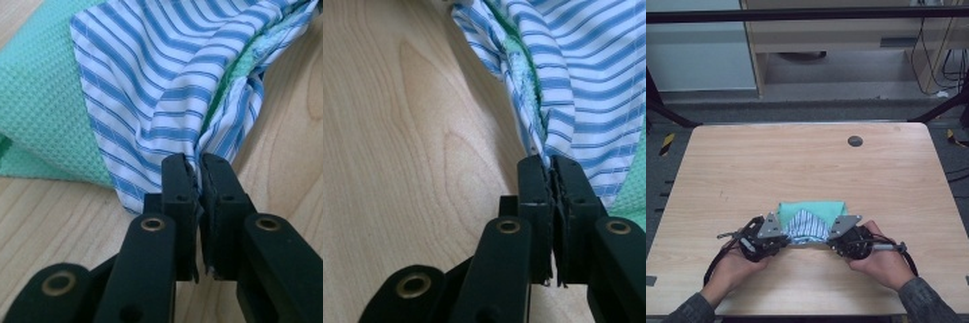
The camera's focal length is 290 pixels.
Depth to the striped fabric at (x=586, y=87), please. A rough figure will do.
~5in

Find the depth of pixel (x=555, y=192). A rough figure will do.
~4in

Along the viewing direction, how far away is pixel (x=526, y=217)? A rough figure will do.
~3in

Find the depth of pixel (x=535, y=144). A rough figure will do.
~4in

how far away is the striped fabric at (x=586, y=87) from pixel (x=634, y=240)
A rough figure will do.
~4in

